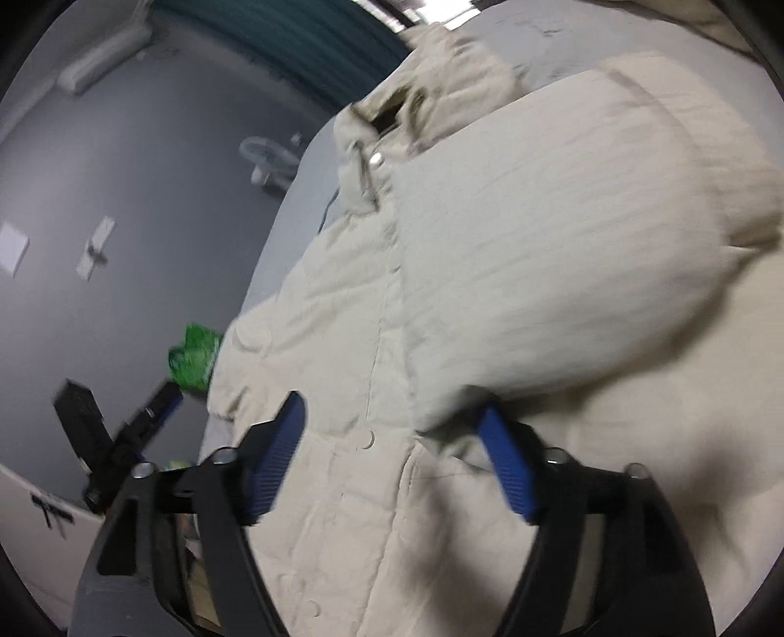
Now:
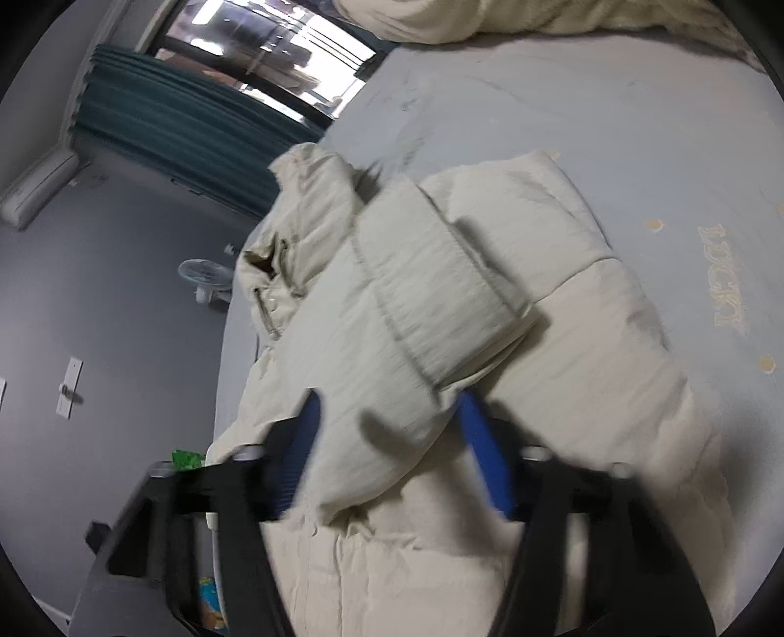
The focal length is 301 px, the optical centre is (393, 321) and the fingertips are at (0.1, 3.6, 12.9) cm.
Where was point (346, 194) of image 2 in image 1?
[506, 69]
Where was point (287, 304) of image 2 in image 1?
[399, 162]
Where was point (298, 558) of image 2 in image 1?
[325, 476]
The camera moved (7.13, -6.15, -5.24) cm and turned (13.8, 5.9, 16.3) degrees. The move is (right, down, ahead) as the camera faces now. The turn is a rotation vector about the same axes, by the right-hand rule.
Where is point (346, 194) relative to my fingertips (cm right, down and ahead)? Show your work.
In image 1: (506, 69)
Lens distortion: too large to triangulate
Depth ≈ 30.5 cm
Right of the camera ≈ -5.2 cm
Down from the camera ≈ -13.8 cm
Offset = (right, down, depth) - fingertips = (-5.2, -13.8, 30.5) - (0.1, 3.6, 12.9) = (-5.3, -17.4, 17.6) cm
Would the fingertips close on that exact spot? no
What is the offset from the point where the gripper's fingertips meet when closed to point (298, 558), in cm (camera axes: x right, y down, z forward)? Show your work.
In image 1: (325, 476)
Lens distortion: too large to triangulate
Depth ≈ 23.3 cm
Right of the camera ≈ -10.1 cm
Down from the camera ≈ 25.1 cm
Offset = (right, down, depth) - fingertips = (-10.1, 25.1, 23.3) - (0.1, 3.6, 12.9) = (-10.2, 21.5, 10.4) cm
Would the fingertips close on that exact spot? no
